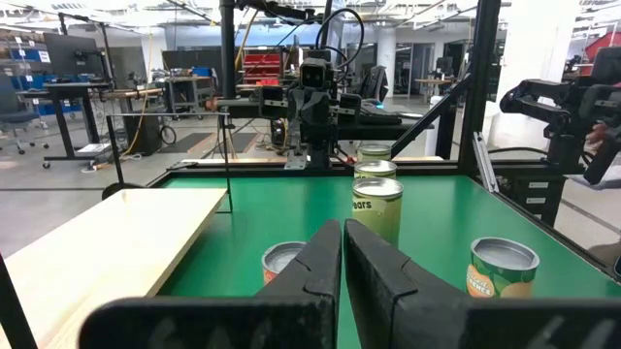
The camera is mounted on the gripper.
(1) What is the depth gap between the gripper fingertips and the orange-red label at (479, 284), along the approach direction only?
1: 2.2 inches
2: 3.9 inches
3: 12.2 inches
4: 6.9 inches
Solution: 4
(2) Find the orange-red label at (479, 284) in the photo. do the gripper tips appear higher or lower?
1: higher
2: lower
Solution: 1
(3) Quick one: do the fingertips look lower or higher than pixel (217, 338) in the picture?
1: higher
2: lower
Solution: 1
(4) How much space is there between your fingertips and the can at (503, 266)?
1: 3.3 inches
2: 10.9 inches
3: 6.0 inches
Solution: 2
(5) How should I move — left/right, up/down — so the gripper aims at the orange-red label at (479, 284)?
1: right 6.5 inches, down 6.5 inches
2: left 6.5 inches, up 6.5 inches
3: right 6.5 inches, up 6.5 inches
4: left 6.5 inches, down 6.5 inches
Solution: 1
